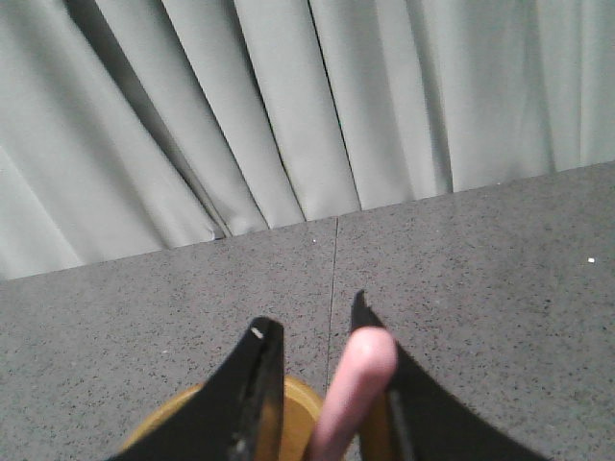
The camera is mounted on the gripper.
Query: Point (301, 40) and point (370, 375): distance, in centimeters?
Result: 45.7 cm
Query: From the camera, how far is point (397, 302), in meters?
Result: 0.412 m
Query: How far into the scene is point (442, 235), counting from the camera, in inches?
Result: 19.1 in
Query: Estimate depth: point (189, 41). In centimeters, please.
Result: 49.7 cm
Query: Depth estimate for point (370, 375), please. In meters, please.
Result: 0.081 m
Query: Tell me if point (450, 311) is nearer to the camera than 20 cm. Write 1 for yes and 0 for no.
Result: 0
